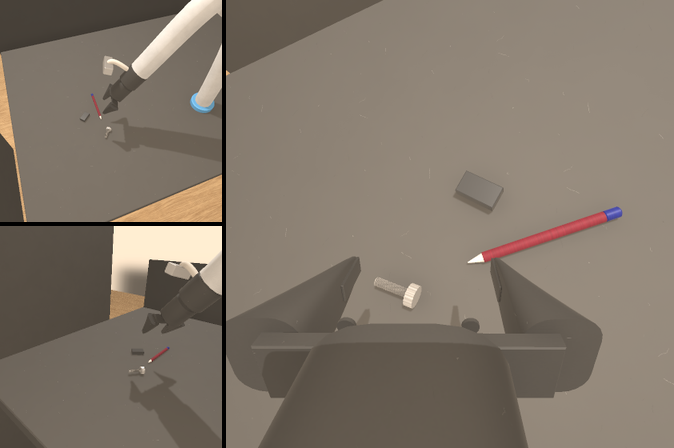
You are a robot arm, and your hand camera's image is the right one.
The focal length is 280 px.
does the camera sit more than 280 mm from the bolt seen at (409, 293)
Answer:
no
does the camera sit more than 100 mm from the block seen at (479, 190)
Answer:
yes
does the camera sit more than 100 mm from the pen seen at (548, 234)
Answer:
yes
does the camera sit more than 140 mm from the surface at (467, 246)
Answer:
yes
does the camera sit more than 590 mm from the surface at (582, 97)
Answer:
no
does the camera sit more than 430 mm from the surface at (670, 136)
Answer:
no
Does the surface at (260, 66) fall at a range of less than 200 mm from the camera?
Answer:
no
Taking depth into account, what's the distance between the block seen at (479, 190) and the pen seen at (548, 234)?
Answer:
67 mm
